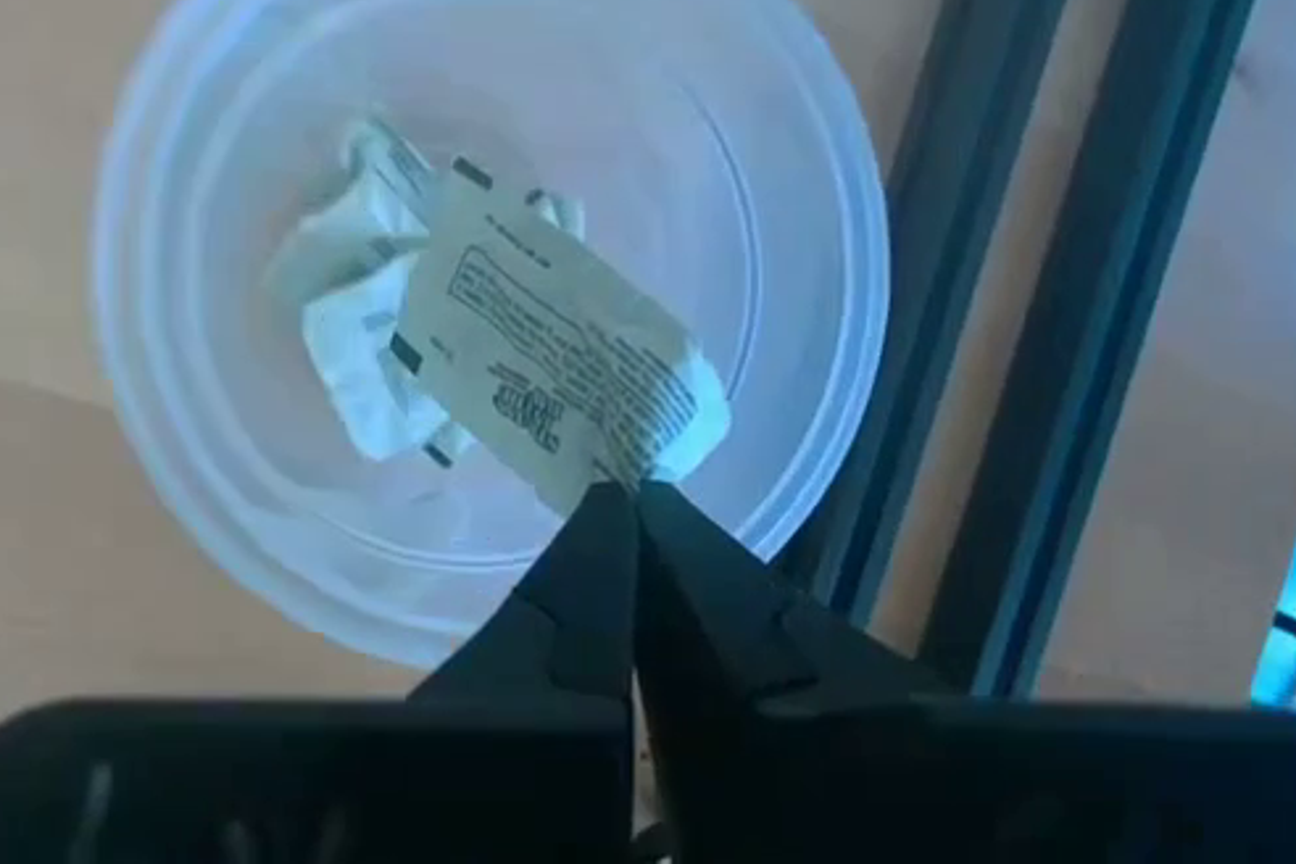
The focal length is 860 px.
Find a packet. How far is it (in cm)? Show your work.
Position in the image: (549, 367)
Edges: (470, 431), (615, 271)
Apparent span = √((615 - 470)² + (431 - 271)²) = 216 px
Physical span ≈ 3.1 cm
Distance from the camera = focal length × physical span / apparent span = 860 × 3.1 / 216 = 12.3 cm
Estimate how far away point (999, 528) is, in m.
0.226
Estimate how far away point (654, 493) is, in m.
0.097
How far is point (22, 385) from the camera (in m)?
0.178
